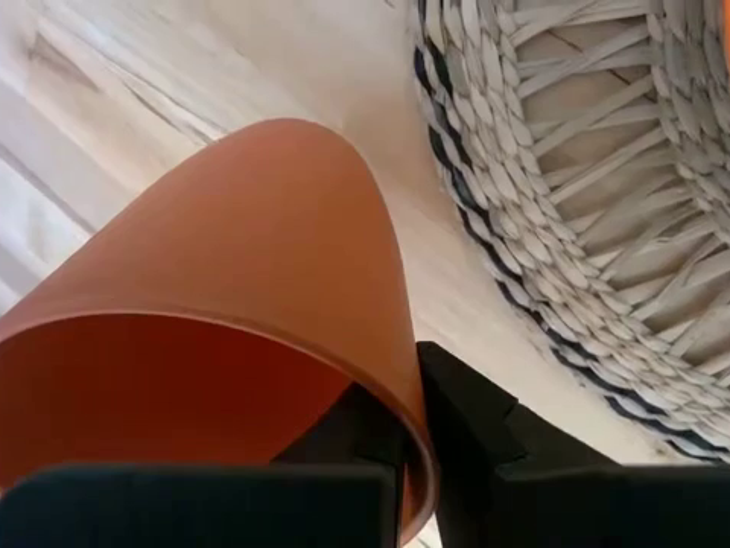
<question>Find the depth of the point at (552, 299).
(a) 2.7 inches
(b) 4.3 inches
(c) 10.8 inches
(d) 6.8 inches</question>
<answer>(d)</answer>
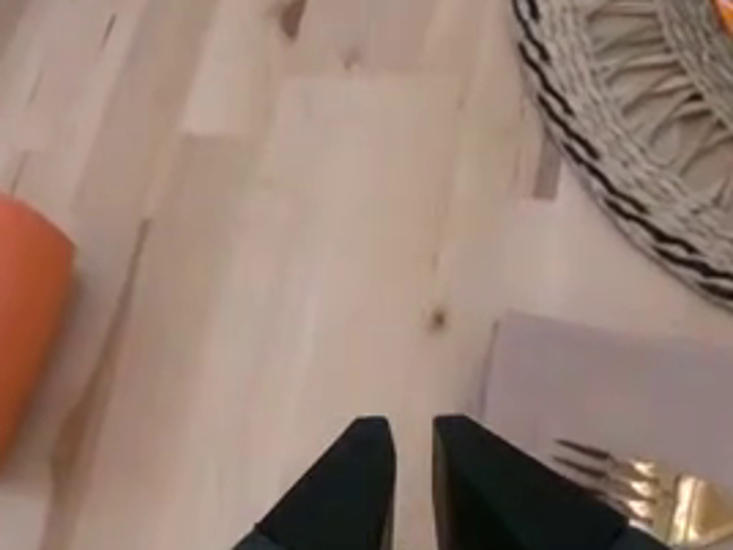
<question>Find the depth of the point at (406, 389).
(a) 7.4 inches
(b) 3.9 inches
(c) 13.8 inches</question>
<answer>(c)</answer>
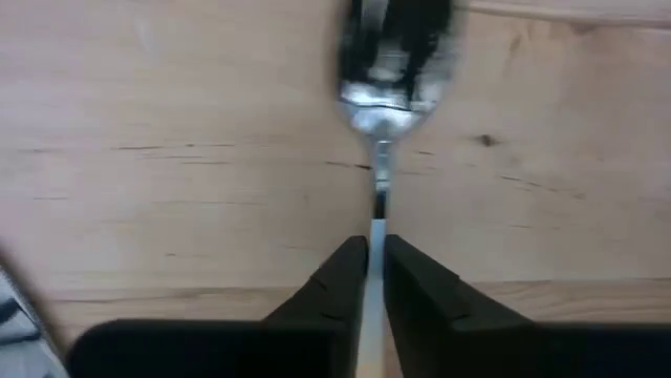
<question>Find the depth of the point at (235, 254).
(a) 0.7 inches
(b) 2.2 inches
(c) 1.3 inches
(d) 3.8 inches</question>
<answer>(d)</answer>
